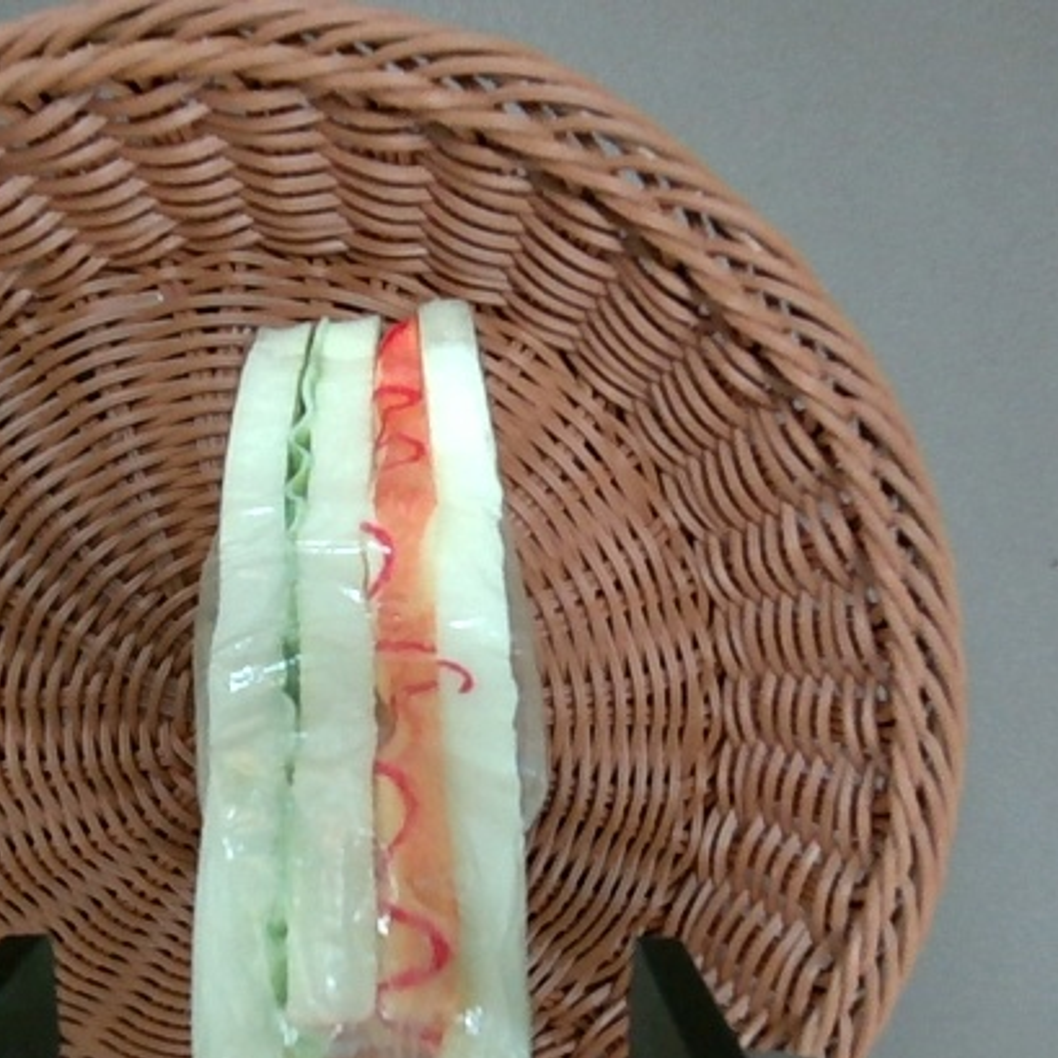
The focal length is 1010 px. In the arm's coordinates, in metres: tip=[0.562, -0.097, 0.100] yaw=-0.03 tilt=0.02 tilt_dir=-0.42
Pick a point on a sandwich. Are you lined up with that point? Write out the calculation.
Sandwich: at (360, 779)
Going straight down, the gripper lands at: (351, 955)
Offset right in the picture ≈ 0.003 m
Offset up in the picture ≈ 0.033 m
Picture right, in the arm's axes = (cos(yaw), sin(yaw)) = (cos(-0.03), sin(-0.03)) = (1.000, -0.030)
Picture up, in the arm's axes = (-sin(yaw), cos(yaw)) = (0.030, 1.000)
Move = offset right × picture right + offset up × picture up = 0.003 × (1.000, -0.030) + 0.033 × (0.030, 1.000) = (0.004, 0.033) m
Goal = tip + move = (0.562, -0.097) + (0.004, 0.033) = (0.566, -0.064) m
Distance to move = √(0.004² + 0.033²) = 0.033 m
Lined up (within 0.02 m)? 0.033 ≥ 0.02, so no
